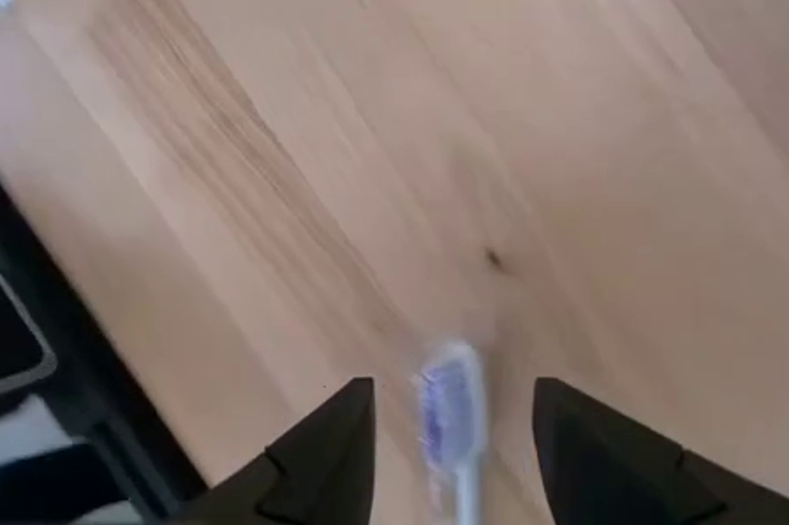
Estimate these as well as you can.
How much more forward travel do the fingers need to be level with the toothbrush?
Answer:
3.6 centimetres
